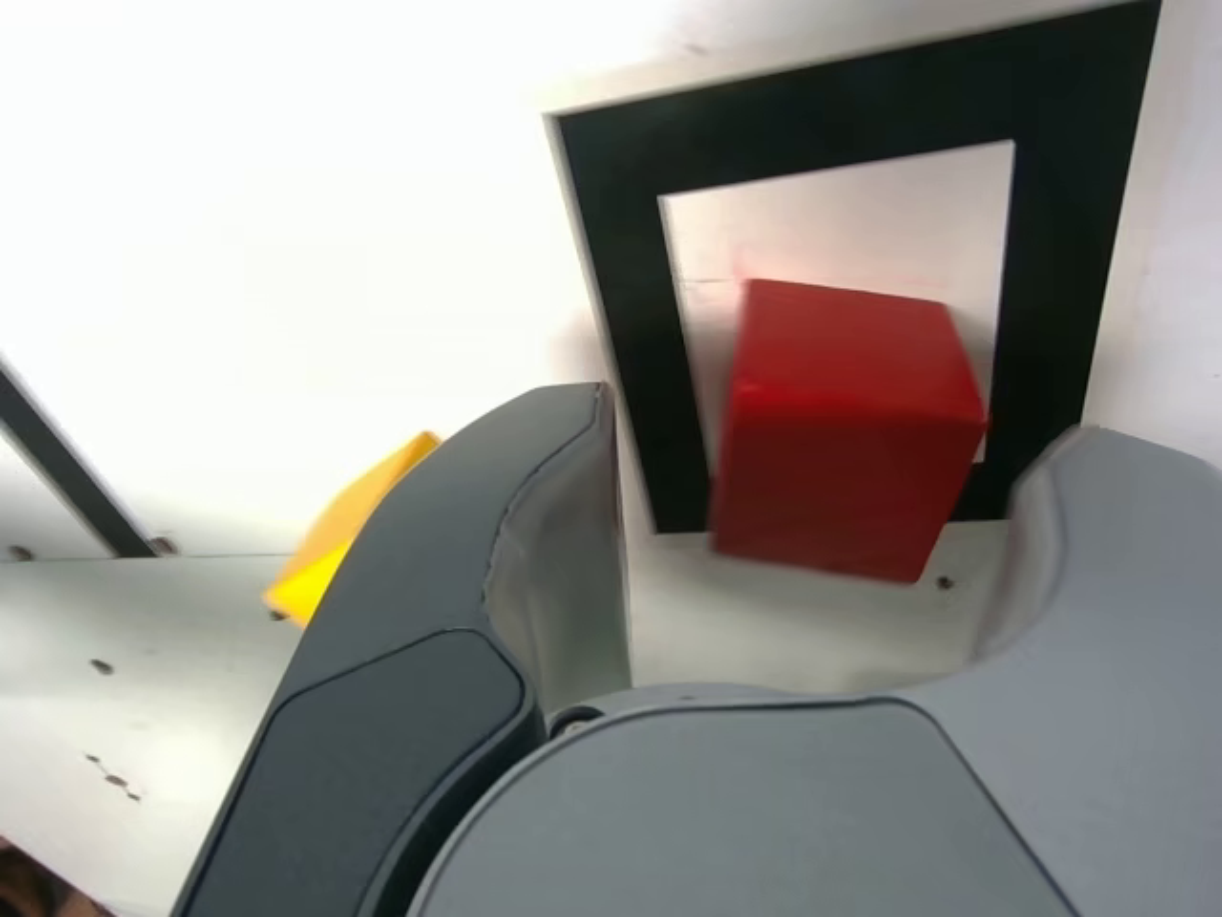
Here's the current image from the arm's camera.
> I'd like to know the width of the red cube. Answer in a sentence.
From the image, the width of the red cube is estimated at 4.0 centimeters.
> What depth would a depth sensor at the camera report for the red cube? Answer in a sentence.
The red cube sits 12.0 centimeters from the camera.
